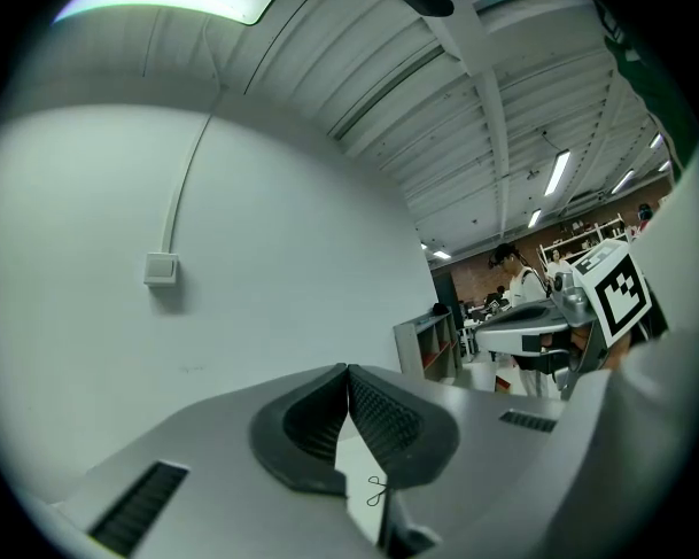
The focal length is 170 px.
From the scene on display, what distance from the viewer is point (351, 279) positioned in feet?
2.753

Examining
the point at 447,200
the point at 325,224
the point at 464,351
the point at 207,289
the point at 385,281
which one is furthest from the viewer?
the point at 464,351

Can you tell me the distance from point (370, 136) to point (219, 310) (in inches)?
56.13

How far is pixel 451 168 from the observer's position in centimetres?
174.8

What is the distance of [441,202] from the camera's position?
246.6 centimetres

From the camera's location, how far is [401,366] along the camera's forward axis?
0.900 metres

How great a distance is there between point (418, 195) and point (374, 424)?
267.6cm

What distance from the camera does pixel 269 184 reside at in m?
0.655

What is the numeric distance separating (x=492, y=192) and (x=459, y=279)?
334.3cm

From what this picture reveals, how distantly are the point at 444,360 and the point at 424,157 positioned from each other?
6.594 feet

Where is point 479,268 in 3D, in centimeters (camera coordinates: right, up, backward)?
(408.4, 37.5, -474.9)

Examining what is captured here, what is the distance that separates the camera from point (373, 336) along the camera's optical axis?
0.827 m

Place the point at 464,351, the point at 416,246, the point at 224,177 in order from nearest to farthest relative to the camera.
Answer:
the point at 224,177
the point at 416,246
the point at 464,351

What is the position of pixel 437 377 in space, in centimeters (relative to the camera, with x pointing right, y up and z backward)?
(73.1, -79.9, -122.5)

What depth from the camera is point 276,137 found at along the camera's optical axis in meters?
0.762

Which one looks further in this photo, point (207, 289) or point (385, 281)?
point (385, 281)

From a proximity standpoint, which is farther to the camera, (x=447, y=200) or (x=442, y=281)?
(x=447, y=200)

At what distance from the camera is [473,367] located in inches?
50.97

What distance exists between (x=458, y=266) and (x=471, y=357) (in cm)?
313.7

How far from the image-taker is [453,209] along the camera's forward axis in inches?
106.23

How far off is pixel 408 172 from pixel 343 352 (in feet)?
6.602

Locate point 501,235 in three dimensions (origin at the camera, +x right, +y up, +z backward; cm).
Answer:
(444.8, 129.6, -409.9)

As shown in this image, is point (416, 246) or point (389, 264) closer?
point (389, 264)
